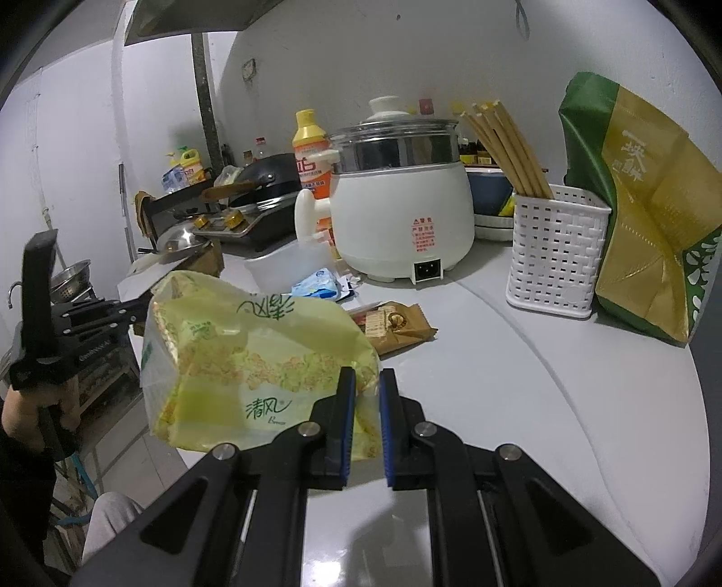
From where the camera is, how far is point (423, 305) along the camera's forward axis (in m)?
0.288

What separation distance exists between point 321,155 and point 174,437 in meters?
0.295

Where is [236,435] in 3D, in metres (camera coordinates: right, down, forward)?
(-0.061, 0.063, 0.109)

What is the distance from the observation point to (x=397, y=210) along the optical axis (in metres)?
0.268

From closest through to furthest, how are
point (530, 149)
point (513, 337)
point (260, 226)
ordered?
1. point (530, 149)
2. point (513, 337)
3. point (260, 226)

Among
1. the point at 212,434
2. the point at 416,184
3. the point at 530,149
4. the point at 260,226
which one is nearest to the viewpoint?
the point at 212,434

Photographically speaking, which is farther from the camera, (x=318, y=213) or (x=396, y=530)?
(x=318, y=213)

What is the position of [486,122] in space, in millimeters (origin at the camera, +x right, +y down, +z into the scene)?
(83, -123, 148)

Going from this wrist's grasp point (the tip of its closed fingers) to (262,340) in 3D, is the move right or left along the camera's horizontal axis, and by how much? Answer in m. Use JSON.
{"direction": "left", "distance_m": 0.050}

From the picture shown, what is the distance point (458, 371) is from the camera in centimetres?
20.4

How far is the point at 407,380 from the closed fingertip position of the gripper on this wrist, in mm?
87

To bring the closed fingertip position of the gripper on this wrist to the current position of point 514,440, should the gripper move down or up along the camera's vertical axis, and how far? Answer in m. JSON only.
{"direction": "down", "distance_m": 0.053}

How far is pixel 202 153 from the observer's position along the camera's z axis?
3.352 feet

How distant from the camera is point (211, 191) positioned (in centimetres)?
40.1

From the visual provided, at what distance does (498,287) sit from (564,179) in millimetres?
249

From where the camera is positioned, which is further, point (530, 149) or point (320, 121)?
point (320, 121)

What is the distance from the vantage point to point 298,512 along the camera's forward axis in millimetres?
47

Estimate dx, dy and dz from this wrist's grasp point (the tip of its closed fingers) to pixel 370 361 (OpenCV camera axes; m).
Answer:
(0.001, -0.009, -0.005)

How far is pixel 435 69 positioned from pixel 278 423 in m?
0.717

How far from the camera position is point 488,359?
20.8cm

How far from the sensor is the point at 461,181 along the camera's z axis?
0.911 feet

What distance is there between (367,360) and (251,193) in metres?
0.630

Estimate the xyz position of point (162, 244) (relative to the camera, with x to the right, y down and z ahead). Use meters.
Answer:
(-0.647, -0.183, 0.693)

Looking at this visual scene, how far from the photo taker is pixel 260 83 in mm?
760

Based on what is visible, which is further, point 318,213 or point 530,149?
point 318,213

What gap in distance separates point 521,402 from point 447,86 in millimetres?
646

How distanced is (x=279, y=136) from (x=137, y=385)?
5.294ft
